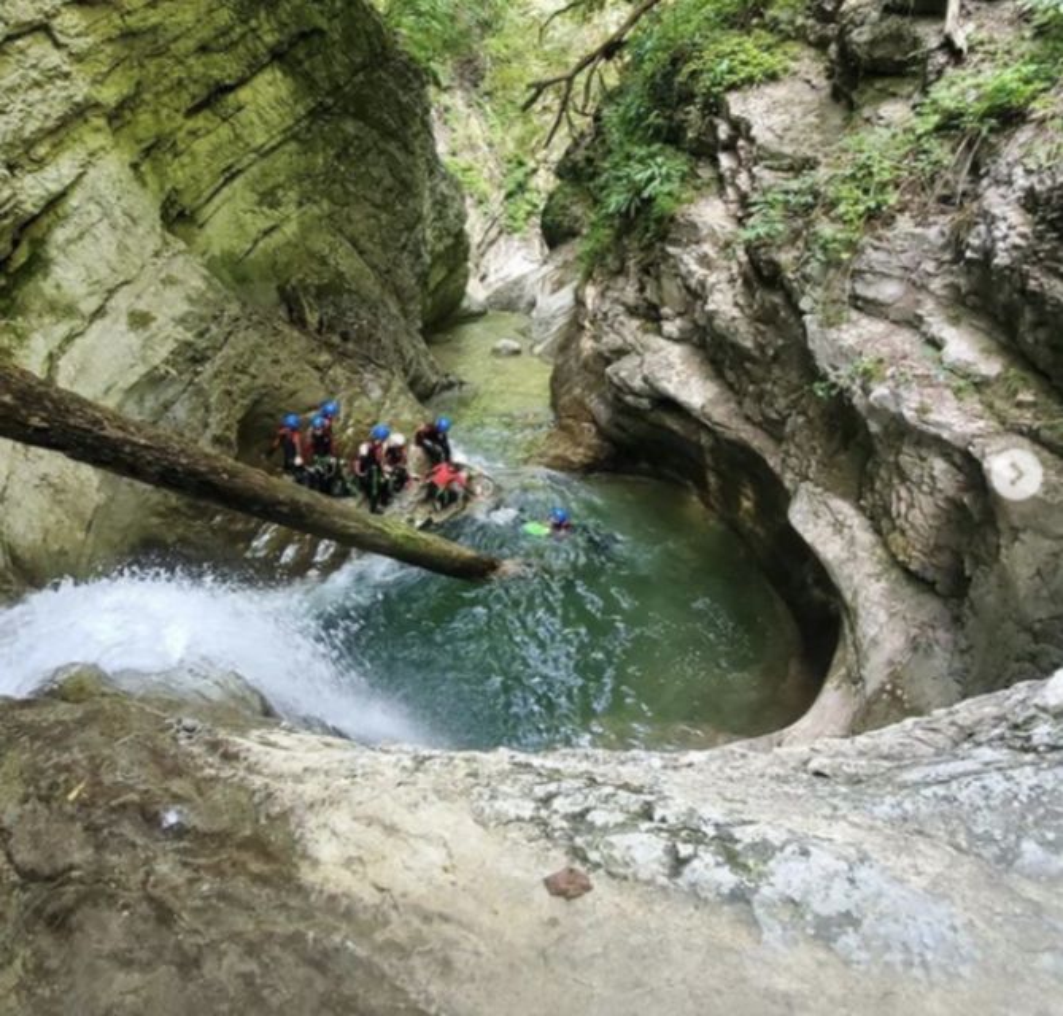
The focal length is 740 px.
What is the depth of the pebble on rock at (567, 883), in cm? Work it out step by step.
Edge pixels: (548, 893), (587, 875)
Physical size ≈ 17.0 cm
Size in pixels = √((587 - 548)² + (893 - 875)²) = 43 px
Depth = focal length · physical size / size in pixels = 740 · 17.0 / 43 = 292.6 cm
